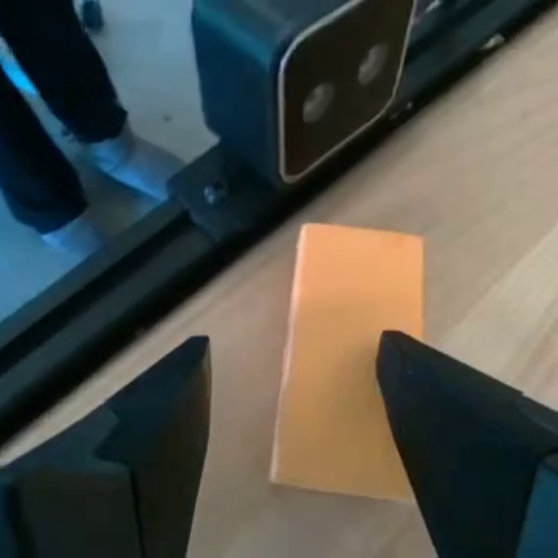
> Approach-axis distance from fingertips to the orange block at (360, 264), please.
approximately 17 mm
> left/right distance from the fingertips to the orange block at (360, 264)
14 mm to the right
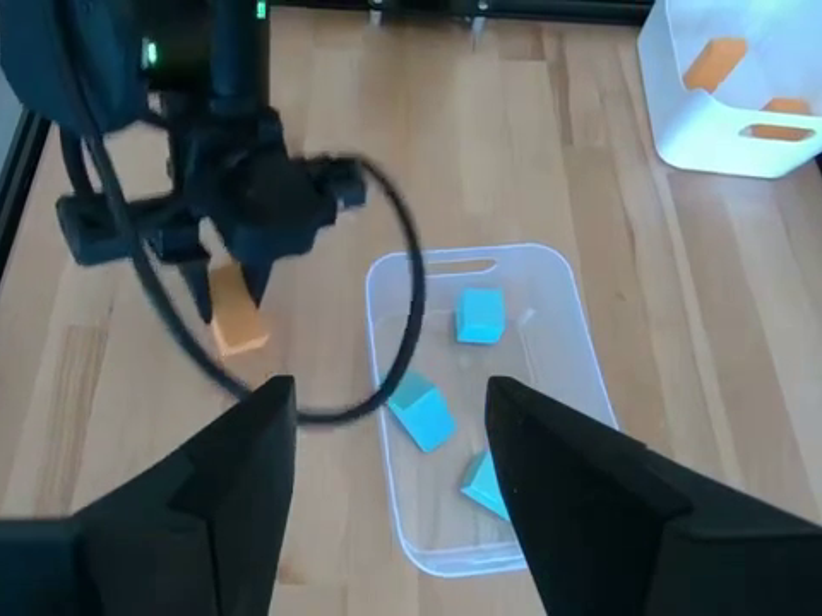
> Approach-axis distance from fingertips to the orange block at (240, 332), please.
approximately 251 mm
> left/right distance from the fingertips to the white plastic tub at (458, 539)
75 mm to the right
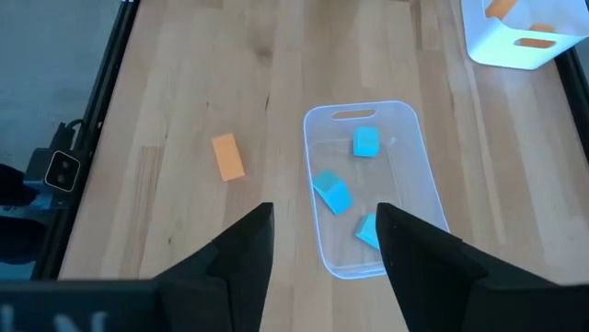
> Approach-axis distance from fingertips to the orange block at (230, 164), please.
approximately 282 mm
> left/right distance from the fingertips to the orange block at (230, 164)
96 mm to the left
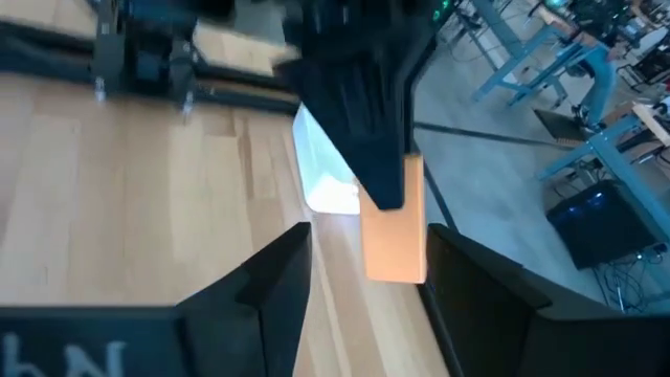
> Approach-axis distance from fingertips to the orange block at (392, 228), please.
approximately 51 mm
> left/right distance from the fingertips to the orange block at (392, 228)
18 mm to the right
